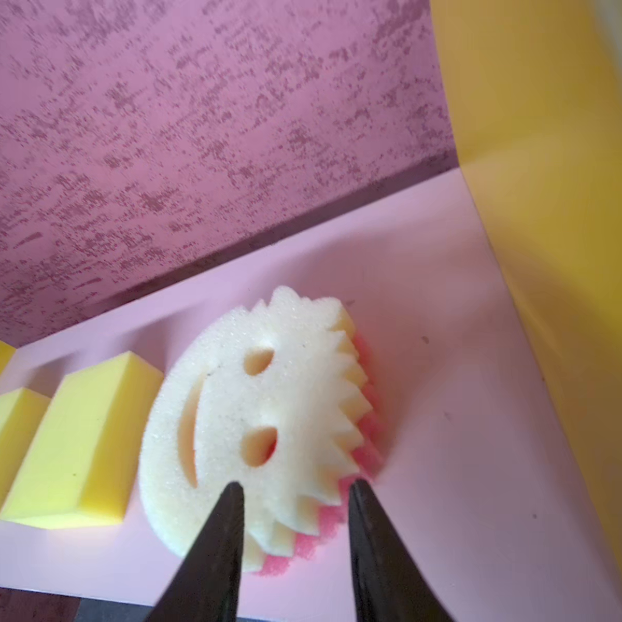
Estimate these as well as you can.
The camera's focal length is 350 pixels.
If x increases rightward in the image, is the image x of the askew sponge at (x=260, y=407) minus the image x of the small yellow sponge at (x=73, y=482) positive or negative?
Positive.
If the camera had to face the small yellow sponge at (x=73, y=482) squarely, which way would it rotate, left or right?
Left.
